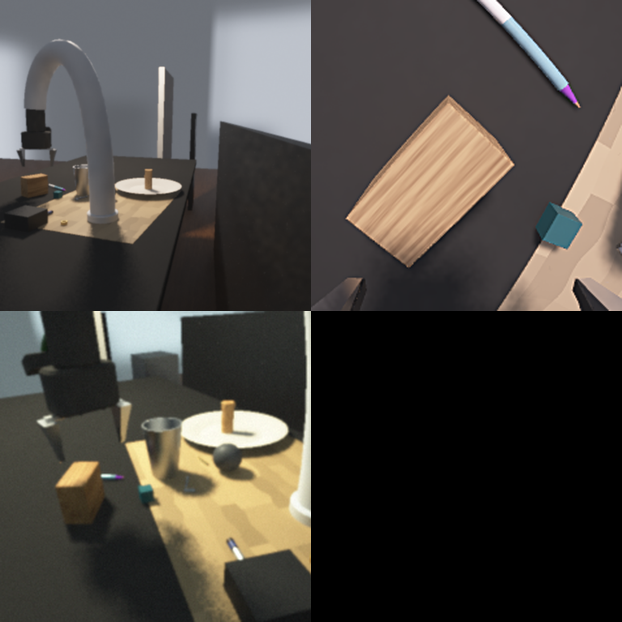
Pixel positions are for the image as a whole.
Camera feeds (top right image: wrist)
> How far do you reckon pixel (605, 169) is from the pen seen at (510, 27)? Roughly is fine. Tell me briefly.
Around 13 cm, point to point.
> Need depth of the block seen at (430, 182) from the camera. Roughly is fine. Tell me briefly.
Around 16 cm.
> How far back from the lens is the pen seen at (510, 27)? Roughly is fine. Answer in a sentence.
I'd estimate 20 cm.
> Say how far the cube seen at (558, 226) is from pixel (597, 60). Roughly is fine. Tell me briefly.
Roughly 12 cm in a straight line.
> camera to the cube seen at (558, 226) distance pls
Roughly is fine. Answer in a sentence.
It's 22 cm away.
